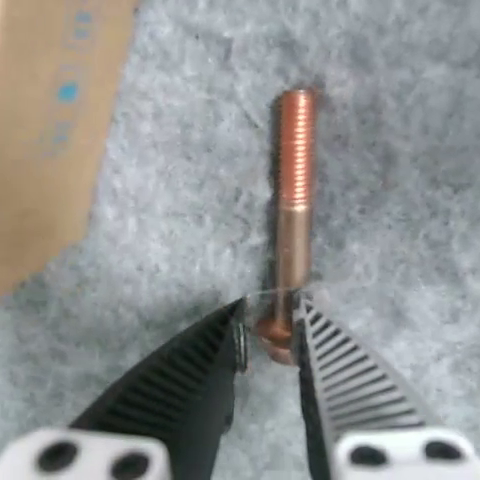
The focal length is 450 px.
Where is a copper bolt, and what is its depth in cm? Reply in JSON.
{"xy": [296, 104], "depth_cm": 10.9}
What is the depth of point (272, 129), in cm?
11.7
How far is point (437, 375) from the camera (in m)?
0.139
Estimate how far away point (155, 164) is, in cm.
12.5
